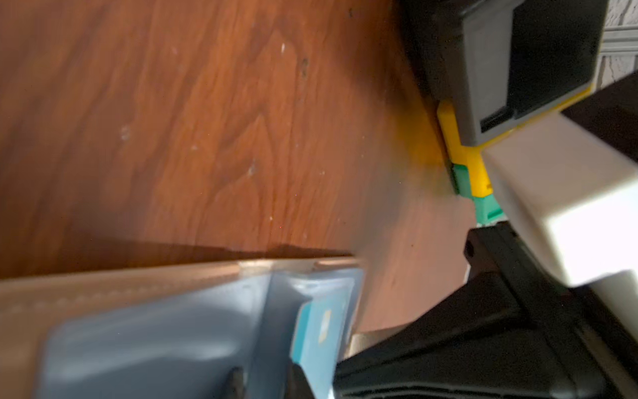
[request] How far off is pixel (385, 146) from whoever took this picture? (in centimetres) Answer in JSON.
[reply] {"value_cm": 18.3}
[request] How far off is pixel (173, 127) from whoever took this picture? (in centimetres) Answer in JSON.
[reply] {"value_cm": 6.8}
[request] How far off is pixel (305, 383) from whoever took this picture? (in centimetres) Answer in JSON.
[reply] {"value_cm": 8.8}
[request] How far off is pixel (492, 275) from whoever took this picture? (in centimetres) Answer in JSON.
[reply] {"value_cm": 15.7}
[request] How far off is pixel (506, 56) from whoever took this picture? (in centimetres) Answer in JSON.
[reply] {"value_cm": 16.5}
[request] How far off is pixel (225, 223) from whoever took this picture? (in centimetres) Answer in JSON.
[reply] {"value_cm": 8.8}
